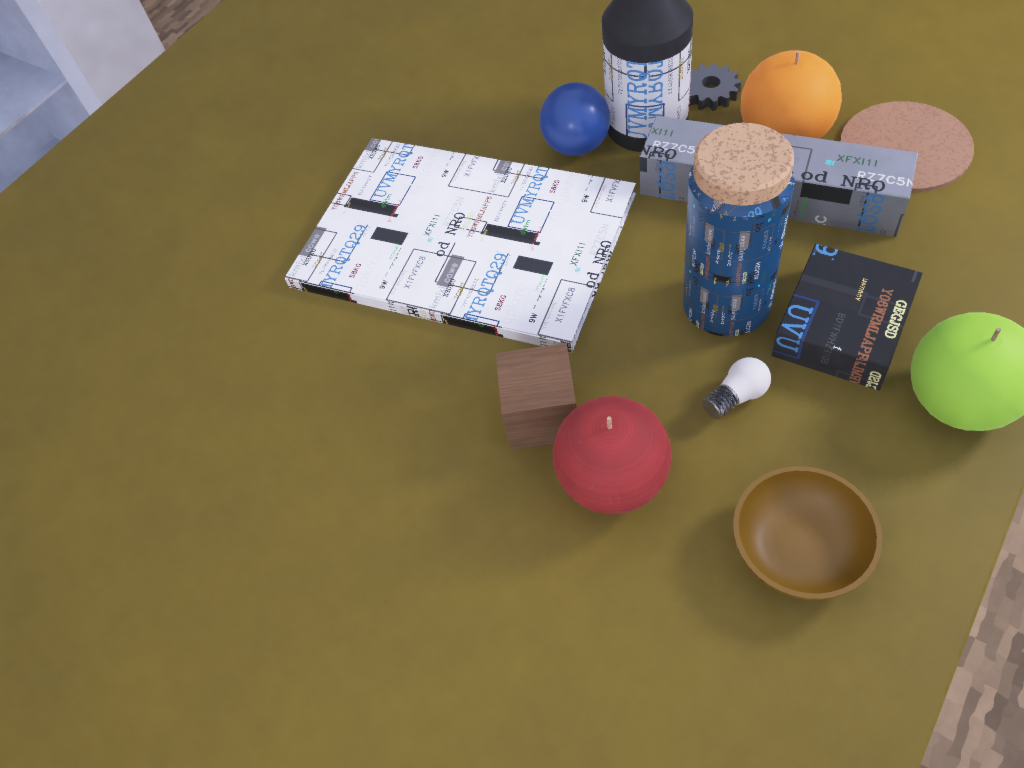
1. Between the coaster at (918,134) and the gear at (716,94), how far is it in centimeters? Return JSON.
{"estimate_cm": 16.0}
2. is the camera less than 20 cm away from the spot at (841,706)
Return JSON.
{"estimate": false}
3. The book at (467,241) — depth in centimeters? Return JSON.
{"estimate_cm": 68.9}
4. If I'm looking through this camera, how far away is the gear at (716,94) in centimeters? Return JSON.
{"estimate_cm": 74.6}
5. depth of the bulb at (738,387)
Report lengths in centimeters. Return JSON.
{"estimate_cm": 57.6}
